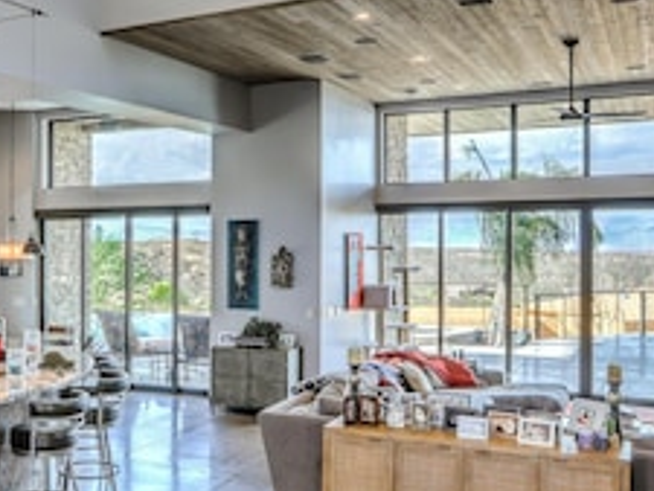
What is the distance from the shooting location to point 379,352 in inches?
380

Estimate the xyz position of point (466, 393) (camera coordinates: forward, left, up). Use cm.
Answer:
(848, -112, -127)

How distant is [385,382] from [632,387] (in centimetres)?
563

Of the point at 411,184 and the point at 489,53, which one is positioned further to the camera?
the point at 411,184

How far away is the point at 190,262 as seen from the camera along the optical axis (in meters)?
12.0

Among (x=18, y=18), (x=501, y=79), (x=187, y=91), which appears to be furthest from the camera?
(x=501, y=79)

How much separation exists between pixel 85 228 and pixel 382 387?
6.98 meters

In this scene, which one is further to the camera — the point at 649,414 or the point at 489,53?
the point at 649,414

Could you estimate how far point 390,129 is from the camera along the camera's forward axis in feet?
42.1

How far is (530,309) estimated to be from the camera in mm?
12386

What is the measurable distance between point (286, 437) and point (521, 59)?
4993mm

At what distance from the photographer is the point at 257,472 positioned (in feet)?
26.4

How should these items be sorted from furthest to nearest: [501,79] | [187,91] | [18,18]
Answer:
[501,79]
[187,91]
[18,18]

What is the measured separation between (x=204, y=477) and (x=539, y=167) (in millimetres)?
6475

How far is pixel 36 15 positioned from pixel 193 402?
6.02 metres

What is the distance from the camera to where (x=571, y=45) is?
30.4ft

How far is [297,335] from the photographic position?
35.5 feet

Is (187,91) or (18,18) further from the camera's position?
(187,91)

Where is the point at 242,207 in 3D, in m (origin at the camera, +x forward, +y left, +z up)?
(11.08, 1.06, 0.47)

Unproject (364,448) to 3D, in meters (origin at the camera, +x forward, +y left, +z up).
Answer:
(6.16, -0.19, -1.31)

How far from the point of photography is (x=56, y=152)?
12.4 metres

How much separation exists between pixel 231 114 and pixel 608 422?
5781 millimetres

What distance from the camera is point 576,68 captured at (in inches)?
417
